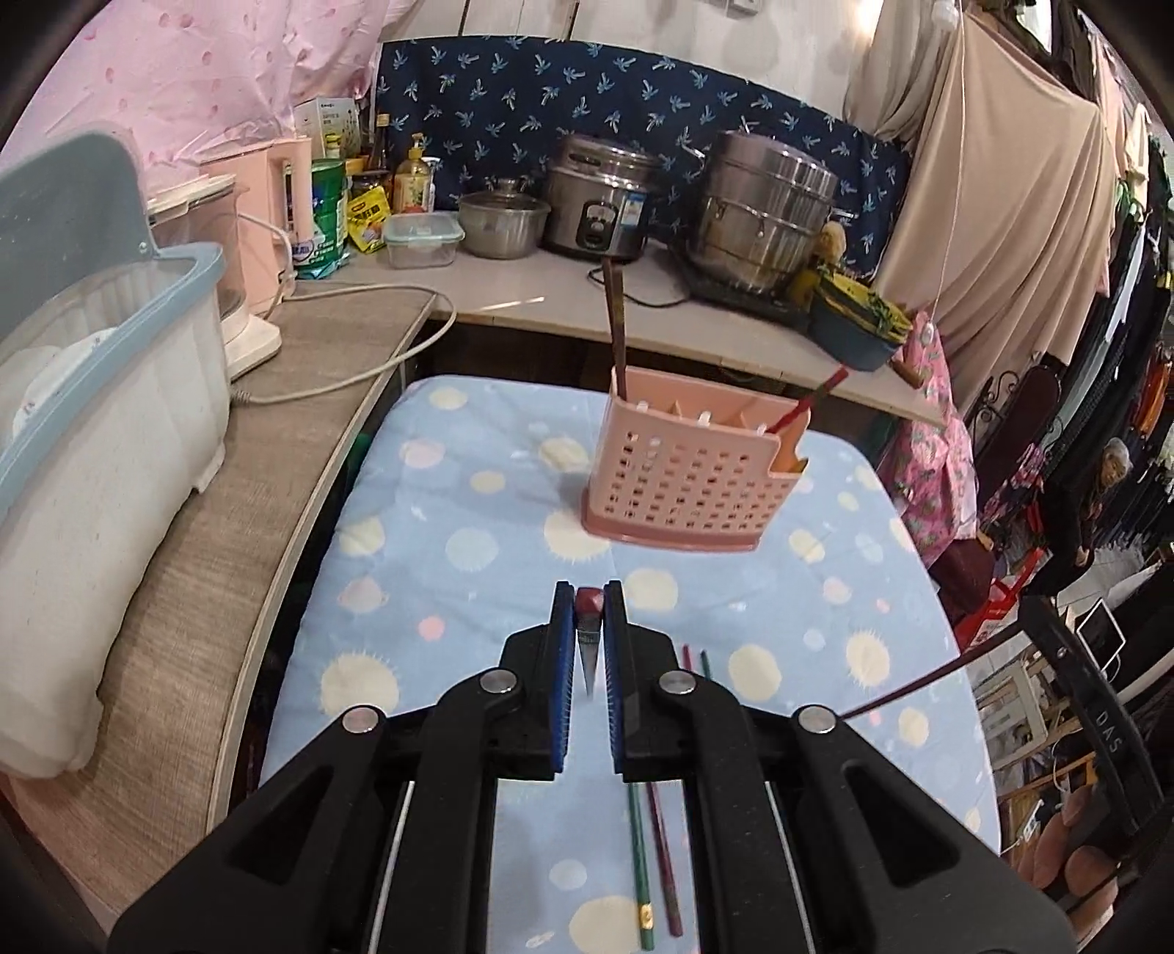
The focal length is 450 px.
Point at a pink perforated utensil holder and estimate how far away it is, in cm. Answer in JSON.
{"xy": [682, 469], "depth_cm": 36.1}
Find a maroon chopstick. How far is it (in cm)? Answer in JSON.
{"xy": [664, 860], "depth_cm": 22.1}
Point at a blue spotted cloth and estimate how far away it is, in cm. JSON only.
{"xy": [469, 542], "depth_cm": 38.8}
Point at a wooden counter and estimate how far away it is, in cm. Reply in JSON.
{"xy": [220, 514], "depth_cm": 27.1}
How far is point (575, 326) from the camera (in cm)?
64.8
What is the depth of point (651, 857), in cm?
22.3
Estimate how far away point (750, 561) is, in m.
0.430
